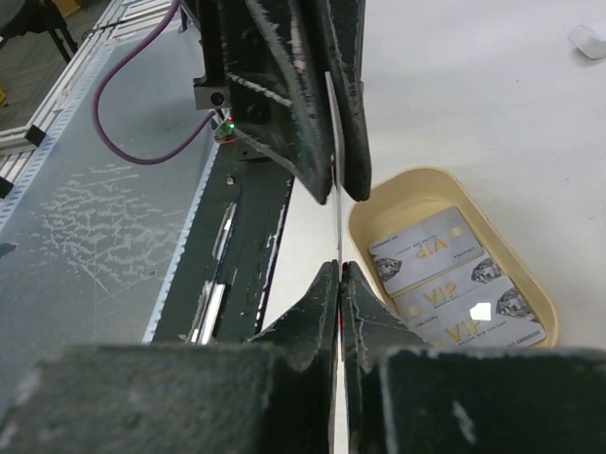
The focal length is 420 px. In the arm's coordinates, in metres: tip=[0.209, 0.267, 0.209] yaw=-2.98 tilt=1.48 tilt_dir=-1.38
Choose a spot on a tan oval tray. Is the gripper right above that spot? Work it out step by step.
Tan oval tray: pixel (423, 190)
Going straight down, the gripper lands at: (425, 387)
Offset right in the picture ≈ 0.018 m
Offset up in the picture ≈ 0.164 m
Picture right, in the arm's axes = (cos(yaw), sin(yaw)) = (cos(-2.98), sin(-2.98)) = (-0.987, -0.161)
Picture up, in the arm's axes = (-sin(yaw), cos(yaw)) = (0.161, -0.987)
Move = offset right × picture right + offset up × picture up = 0.018 × (-0.987, -0.161) + 0.164 × (0.161, -0.987) = (0.009, -0.165) m
New position = tip + move = (0.209, 0.267) + (0.009, -0.165) = (0.218, 0.102) m
Distance to move = √(0.009² + (-0.165)²) = 0.165 m
Lined up (within 0.02 m)? 0.165 ≥ 0.02, so no
